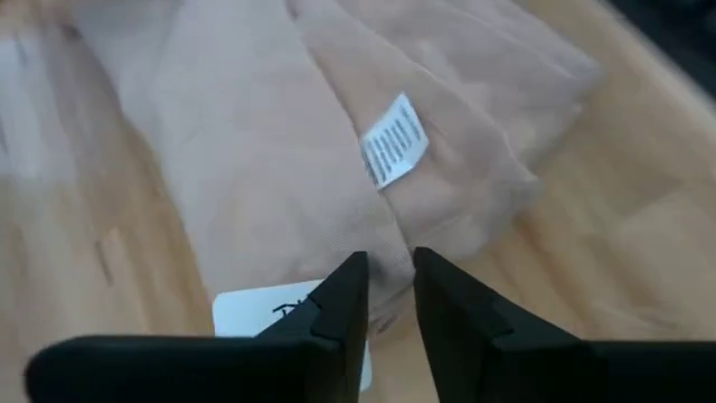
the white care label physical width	2.3cm.
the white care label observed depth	12.6cm.
